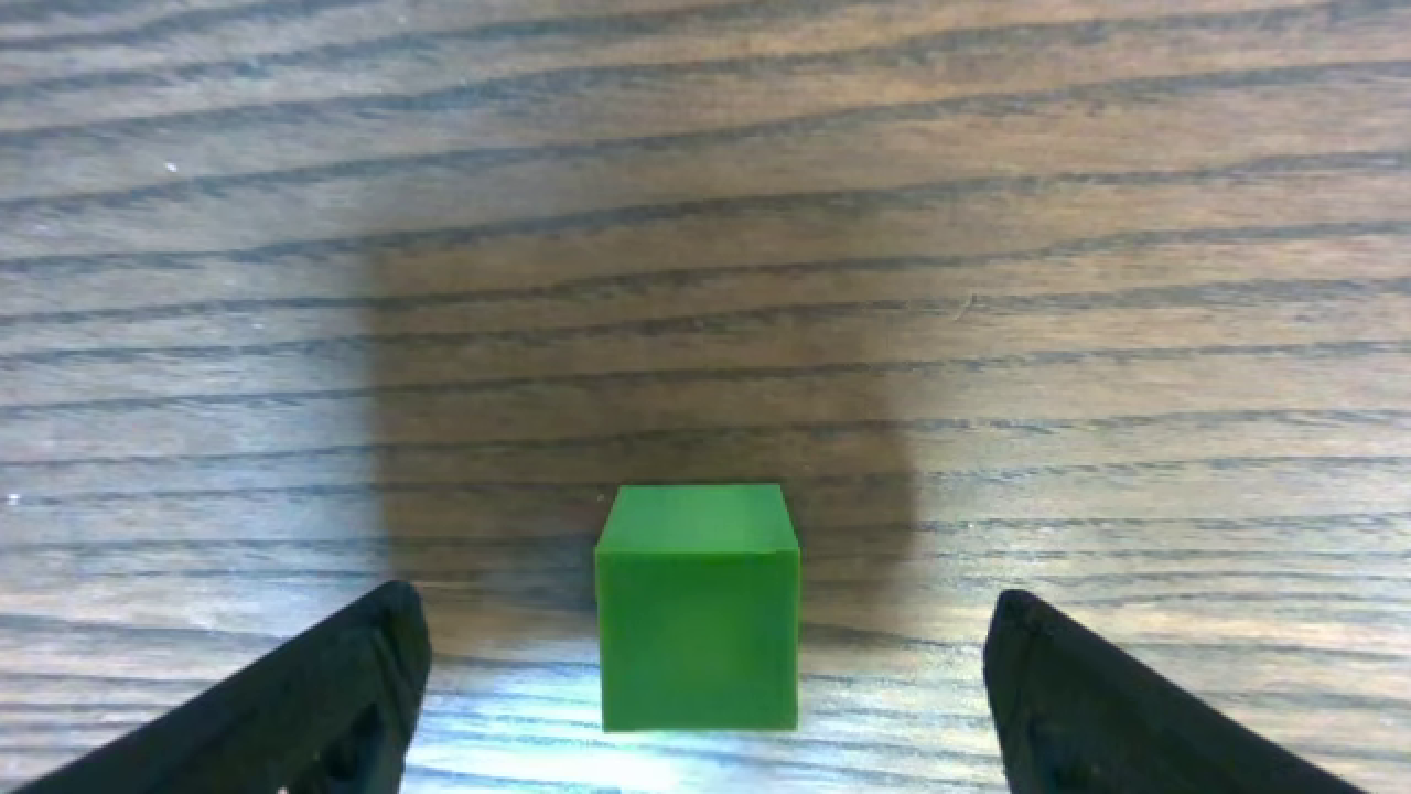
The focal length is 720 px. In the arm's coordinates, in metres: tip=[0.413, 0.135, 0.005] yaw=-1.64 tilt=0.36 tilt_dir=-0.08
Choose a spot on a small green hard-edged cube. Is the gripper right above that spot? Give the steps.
Small green hard-edged cube: pixel (697, 548)
Spot straight below the gripper: (704, 626)
Error right in the picture ≈ -0.001 m
Error up in the picture ≈ 0.012 m
Picture right, in the arm's axes = (cos(yaw), sin(yaw)) = (cos(-1.64), sin(-1.64)) = (-0.069, -0.998)
Picture up, in the arm's axes = (-sin(yaw), cos(yaw)) = (0.998, -0.069)
Move = error right × picture right + error up × picture up = -0.001 × (-0.069, -0.998) + 0.012 × (0.998, -0.069) = (0.012, 0.000) m
New position = tip + move = (0.413, 0.135) + (0.012, 0.000) = (0.425, 0.135) m
Length of the move = √(0.012² + 0.000²) = 0.012 m
Lined up (within 0.02 m)? 0.012 < 0.02, so yes
